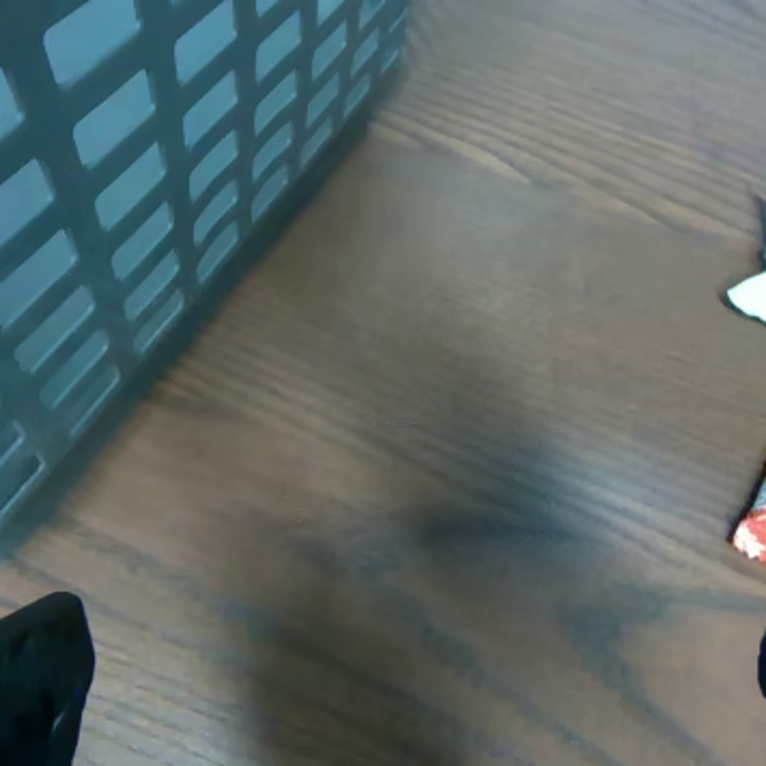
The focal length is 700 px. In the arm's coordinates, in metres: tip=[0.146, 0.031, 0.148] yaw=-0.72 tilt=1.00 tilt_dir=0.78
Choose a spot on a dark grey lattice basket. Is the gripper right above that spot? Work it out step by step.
Dark grey lattice basket: pixel (24, 164)
Where the gripper would land: (356, 735)
Gap right in the image ~ -0.082 m
Gap up in the image ~ 0.094 m
Image right, in the arm's axes = (cos(yaw), sin(yaw)) = (cos(-0.72), sin(-0.72)) = (0.752, -0.659)
Image up, in the arm's axes = (-sin(yaw), cos(yaw)) = (0.659, 0.752)
Move = gap right * image right + gap up * image up = -0.082 * (0.752, -0.659) + 0.094 * (0.659, 0.752) = (0.000, 0.125) m
New position = tip + move = (0.146, 0.031) + (0.000, 0.125) = (0.146, 0.156) m
Distance to move = sqrt(0.000**2 + 0.125**2) = 0.125 m
Lined up (within 0.02 m)? 0.125 >= 0.02, so no
